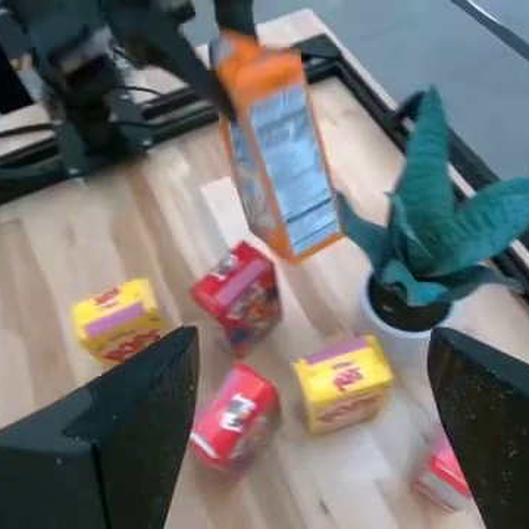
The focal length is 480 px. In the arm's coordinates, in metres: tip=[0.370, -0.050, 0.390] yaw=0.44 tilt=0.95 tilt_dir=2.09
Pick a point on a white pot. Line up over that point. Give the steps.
White pot: pixel (404, 344)
Where the gripper would land: (328, 526)
Offset right in the picture ≈ 0.081 m
Offset up in the picture ≈ 0.149 m
Picture right, in the arm's axes = (cos(yaw), sin(yaw)) = (cos(0.44), sin(0.44)) = (0.905, 0.426)
Picture up, in the arm's axes = (-sin(yaw), cos(yaw)) = (-0.426, 0.905)
Move = offset right × picture right + offset up × picture up = 0.081 × (0.905, 0.426) + 0.149 × (-0.426, 0.905) = (0.010, 0.169) m
New position = tip + move = (0.370, -0.050) + (0.010, 0.169) = (0.380, 0.119) m
Distance to move = √(0.010² + 0.169²) = 0.169 m
Lined up to begin with (within 0.02 m)? 0.169 ≥ 0.02, so no
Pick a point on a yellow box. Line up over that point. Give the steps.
Yellow box: pixel (346, 375)
Where the gripper would land: (328, 526)
Offset right in the picture ≈ 0.019 m
Offset up in the picture ≈ 0.095 m
Picture right, in the arm's axes = (cos(yaw), sin(yaw)) = (cos(0.44), sin(0.44)) = (0.905, 0.426)
Picture up, in the arm's axes = (-sin(yaw), cos(yaw)) = (-0.426, 0.905)
Move = offset right × picture right + offset up × picture up = 0.019 × (0.905, 0.426) + 0.095 × (-0.426, 0.905) = (-0.023, 0.094) m
New position = tip + move = (0.370, -0.050) + (-0.023, 0.094) = (0.347, 0.044) m
Distance to move = √((-0.023)² + 0.094²) = 0.097 m
Lined up to begin with (within 0.02 m)? 0.097 ≥ 0.02, so no
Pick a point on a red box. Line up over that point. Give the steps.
Red box: pixel (234, 293)
Where the gripper would land: (328, 526)
Offset right in the picture ≈ -0.073 m
Offset up in the picture ≈ 0.171 m
Picture right, in the arm's axes = (cos(yaw), sin(yaw)) = (cos(0.44), sin(0.44)) = (0.905, 0.426)
Picture up, in the arm's axes = (-sin(yaw), cos(yaw)) = (-0.426, 0.905)
Move = offset right × picture right + offset up × picture up = -0.073 × (0.905, 0.426) + 0.171 × (-0.426, 0.905) = (-0.139, 0.124) m
New position = tip + move = (0.370, -0.050) + (-0.139, 0.124) = (0.231, 0.074) m
Distance to move = √((-0.139)² + 0.124²) = 0.186 m
Lined up to begin with (within 0.02 m)? 0.186 ≥ 0.02, so no
